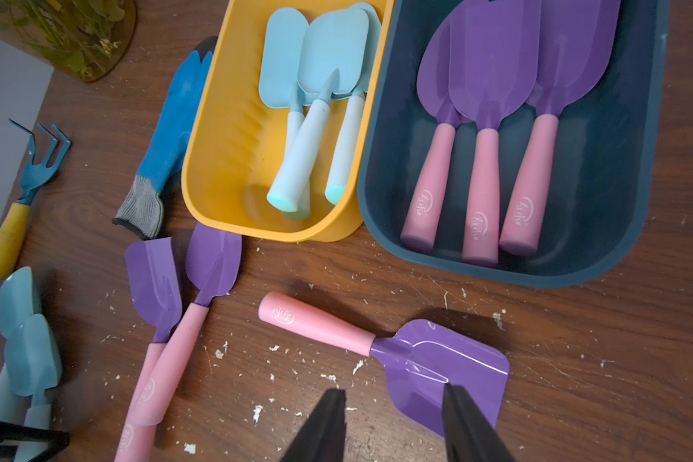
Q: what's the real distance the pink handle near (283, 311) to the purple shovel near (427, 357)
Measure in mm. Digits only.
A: 125
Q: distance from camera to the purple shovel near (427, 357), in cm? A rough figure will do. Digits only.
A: 21
